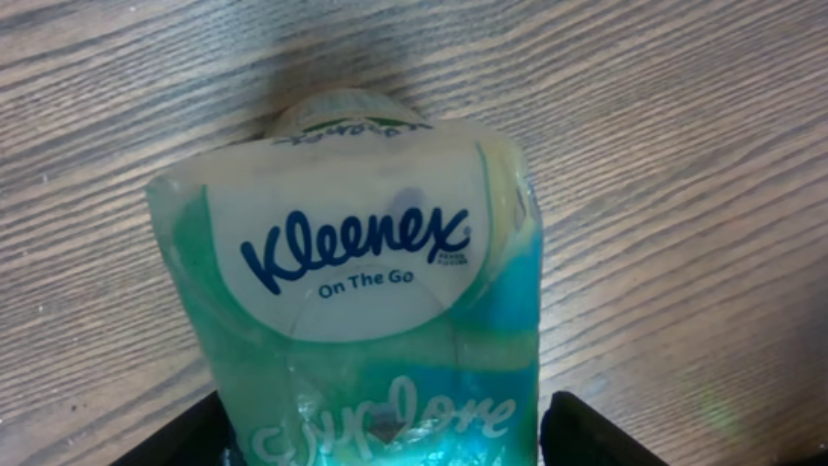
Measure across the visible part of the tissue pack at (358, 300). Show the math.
Actual size: about 5.1 cm
Edges: (182, 300), (538, 300)
Apparent size = 538 - 182 = 356 px
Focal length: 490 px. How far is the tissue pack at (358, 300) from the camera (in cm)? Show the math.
Distance from the camera = focal length * actual size / apparent size = 490 * 5.1 / 356 = 7.0 cm
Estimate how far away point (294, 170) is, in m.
0.063
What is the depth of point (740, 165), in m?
0.197
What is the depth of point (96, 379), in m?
0.191
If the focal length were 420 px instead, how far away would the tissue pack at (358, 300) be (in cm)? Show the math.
Distance from the camera = focal length * actual size / apparent size = 420 * 5.1 / 356 = 6.0 cm
